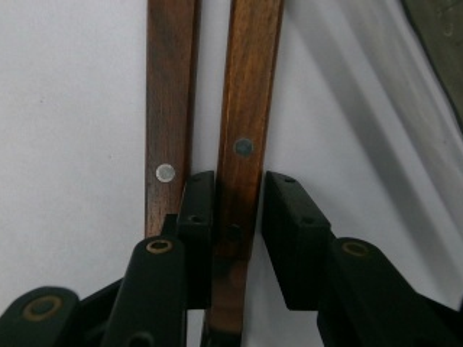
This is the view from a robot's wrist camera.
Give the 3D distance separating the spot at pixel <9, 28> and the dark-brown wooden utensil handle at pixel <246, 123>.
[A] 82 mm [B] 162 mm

A

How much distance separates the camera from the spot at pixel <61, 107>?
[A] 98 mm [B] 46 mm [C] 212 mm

A

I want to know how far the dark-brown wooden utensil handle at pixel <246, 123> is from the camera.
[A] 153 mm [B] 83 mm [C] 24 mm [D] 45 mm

B

